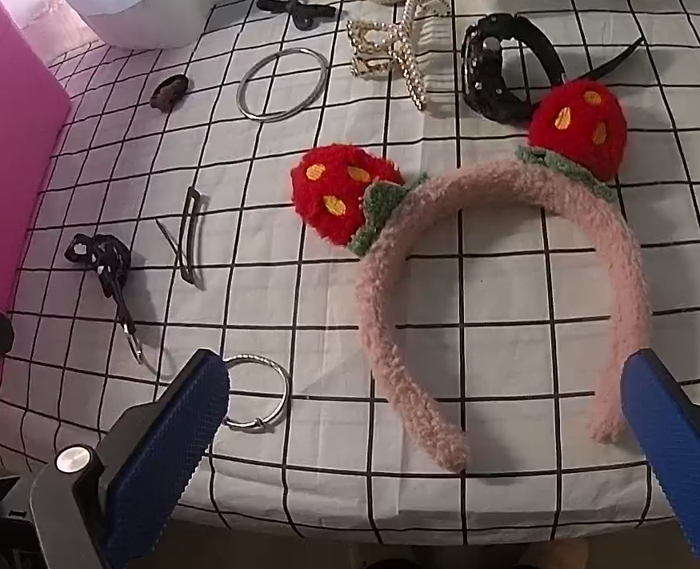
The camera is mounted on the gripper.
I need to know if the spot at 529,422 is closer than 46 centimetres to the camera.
Yes.
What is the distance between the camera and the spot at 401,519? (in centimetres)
Around 23.5 centimetres.
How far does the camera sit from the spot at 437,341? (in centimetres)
The camera is 25.7 centimetres from the spot at 437,341.
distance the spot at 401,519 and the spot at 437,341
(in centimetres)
About 9.8 centimetres apart.
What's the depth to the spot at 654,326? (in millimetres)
Around 222 millimetres.
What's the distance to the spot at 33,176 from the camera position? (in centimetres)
39.1 centimetres from the camera.
